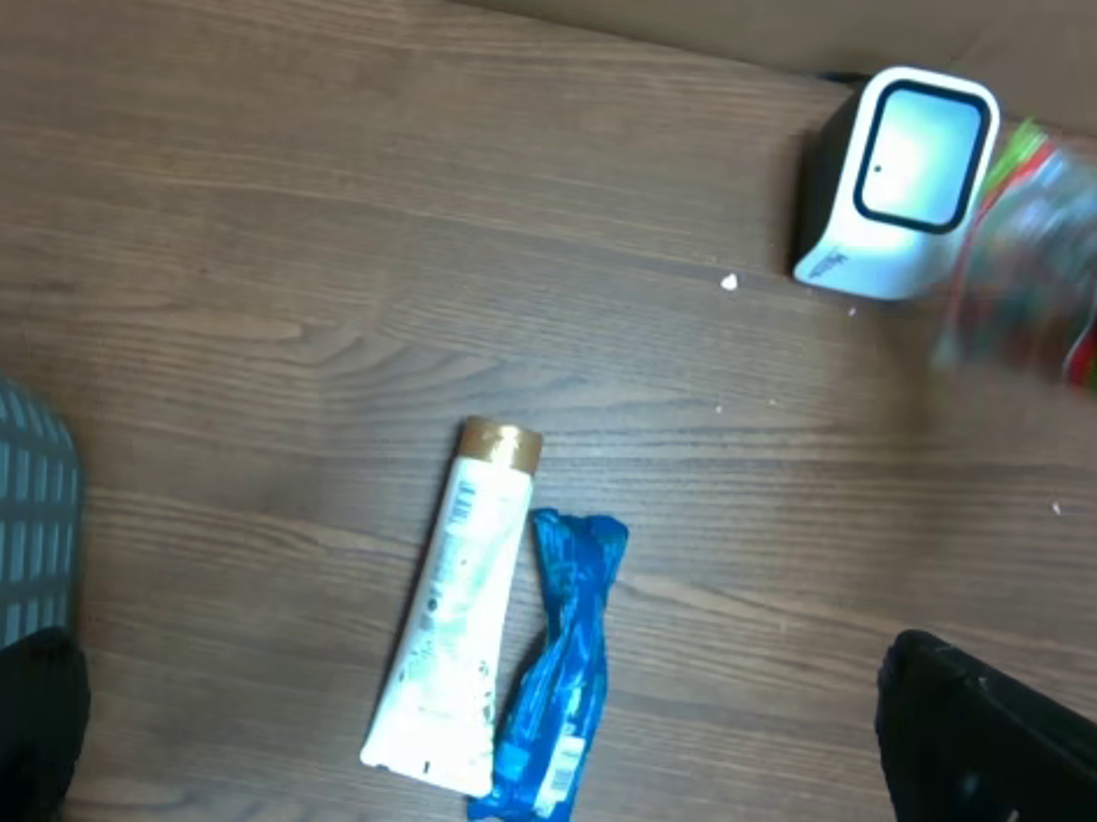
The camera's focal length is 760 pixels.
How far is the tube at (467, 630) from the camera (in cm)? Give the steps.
Physical size ≈ 21.0 cm
Endpoints: (423, 779), (527, 432)
Apparent size = √((527 − 423)² + (779 − 432)²) = 362 px
Distance from the camera = focal length × physical size / apparent size = 760 × 21.0 / 362 = 44.1 cm
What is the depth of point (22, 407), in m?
0.354
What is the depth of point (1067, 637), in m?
0.494
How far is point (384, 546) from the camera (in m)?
0.469
